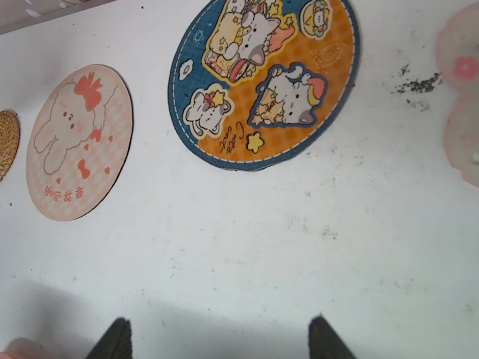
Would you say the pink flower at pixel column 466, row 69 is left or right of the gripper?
Right
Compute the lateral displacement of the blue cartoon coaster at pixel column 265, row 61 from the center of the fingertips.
0.040 m to the right
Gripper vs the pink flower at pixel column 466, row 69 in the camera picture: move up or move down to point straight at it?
Up
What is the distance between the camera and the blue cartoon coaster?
0.282 m
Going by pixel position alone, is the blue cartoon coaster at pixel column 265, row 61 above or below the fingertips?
Above
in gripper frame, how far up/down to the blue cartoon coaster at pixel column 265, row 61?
0.030 m up
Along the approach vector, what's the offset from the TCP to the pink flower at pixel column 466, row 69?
0.149 m
